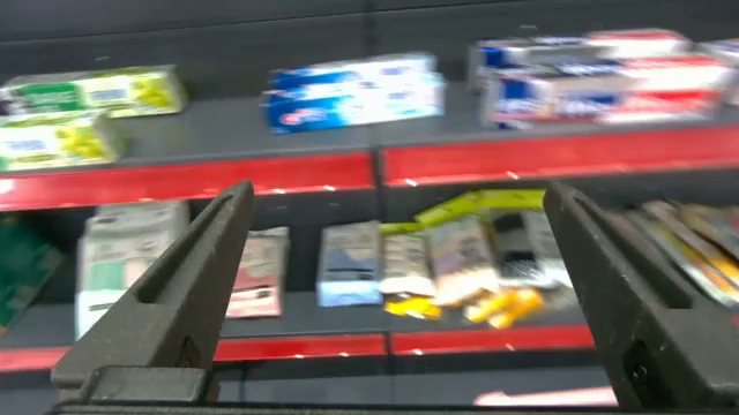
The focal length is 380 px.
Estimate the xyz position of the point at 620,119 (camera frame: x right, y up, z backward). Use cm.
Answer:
(27.4, 9.4, -41.8)

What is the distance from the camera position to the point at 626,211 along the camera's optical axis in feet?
2.77

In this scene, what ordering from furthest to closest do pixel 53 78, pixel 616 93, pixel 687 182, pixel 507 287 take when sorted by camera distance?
pixel 687 182 → pixel 507 287 → pixel 53 78 → pixel 616 93

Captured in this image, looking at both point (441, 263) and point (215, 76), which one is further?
point (441, 263)

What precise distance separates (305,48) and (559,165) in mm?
438

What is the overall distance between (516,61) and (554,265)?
389 mm

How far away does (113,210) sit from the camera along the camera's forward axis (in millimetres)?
809

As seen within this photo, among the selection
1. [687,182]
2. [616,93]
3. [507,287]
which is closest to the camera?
[616,93]

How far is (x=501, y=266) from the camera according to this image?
698 millimetres

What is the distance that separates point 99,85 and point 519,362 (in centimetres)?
108.7

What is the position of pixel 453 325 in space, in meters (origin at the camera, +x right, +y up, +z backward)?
(0.155, -0.223, -0.709)

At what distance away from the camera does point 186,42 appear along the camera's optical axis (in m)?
0.62

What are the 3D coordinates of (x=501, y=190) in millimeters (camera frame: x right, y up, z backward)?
(279, 30, -810)

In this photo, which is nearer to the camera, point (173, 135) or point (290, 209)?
point (173, 135)

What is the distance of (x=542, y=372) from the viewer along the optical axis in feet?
3.31

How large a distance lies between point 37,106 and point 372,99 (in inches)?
17.17

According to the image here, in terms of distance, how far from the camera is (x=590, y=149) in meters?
0.41

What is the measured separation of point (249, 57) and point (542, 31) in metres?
0.48

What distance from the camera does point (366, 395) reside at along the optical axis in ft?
3.25

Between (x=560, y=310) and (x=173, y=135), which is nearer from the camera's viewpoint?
(x=173, y=135)

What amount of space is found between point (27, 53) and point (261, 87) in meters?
0.43

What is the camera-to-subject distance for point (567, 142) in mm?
406

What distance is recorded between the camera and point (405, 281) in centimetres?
73.3
